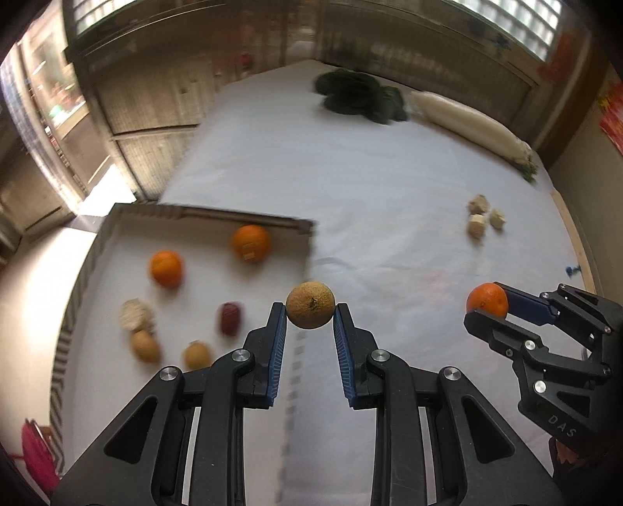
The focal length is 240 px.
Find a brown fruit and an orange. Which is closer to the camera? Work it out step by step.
Brown fruit: pixel (310, 304), depth ≈ 11.5 cm
Orange: pixel (165, 264), depth ≈ 17.7 cm
Comparison: 11.5 < 17.7
Closer: brown fruit
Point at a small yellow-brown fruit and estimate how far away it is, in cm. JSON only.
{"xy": [146, 348], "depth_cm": 14.6}
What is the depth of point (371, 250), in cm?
23.2
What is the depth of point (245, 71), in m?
0.492
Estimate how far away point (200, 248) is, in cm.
21.6
